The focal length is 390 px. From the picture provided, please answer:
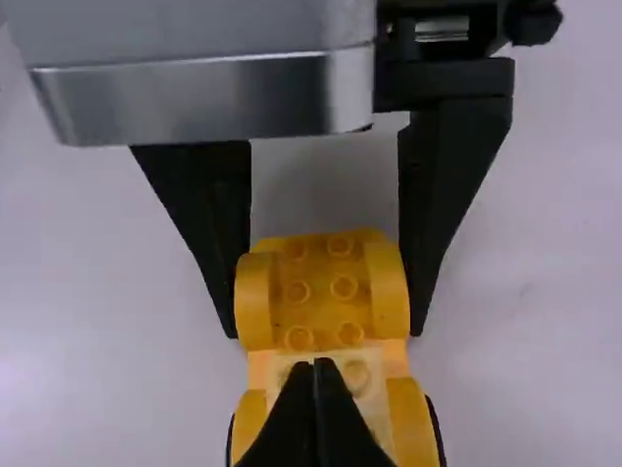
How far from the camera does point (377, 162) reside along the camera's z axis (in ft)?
0.60

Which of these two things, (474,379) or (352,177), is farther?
(352,177)

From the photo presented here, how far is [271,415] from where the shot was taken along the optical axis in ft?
0.22

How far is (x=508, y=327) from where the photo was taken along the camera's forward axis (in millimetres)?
143

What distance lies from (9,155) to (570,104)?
0.29 m

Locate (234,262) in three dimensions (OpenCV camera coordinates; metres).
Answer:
(-0.025, 0.010, 0.129)

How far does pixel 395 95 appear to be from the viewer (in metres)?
0.09

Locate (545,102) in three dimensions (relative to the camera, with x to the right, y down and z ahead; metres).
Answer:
(0.114, -0.064, 0.189)

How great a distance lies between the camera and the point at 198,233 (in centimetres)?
11.8

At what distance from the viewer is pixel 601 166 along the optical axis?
0.556 ft

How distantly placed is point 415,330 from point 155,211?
12.6 centimetres

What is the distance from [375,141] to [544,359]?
0.378ft

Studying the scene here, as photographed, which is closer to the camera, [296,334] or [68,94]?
[68,94]

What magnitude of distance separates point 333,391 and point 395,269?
0.165ft

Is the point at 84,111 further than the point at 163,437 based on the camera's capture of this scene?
No

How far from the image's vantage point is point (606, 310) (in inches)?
5.59

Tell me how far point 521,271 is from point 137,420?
0.512ft

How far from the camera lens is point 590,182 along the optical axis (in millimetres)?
167

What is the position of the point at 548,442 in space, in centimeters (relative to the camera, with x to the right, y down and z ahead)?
(7.8, 6.8, 12.5)

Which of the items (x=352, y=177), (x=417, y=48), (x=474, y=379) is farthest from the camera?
(x=352, y=177)

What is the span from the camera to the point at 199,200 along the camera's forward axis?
0.11 metres

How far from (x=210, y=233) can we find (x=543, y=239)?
131mm

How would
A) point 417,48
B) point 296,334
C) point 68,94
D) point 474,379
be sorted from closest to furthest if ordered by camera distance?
1. point 68,94
2. point 417,48
3. point 296,334
4. point 474,379
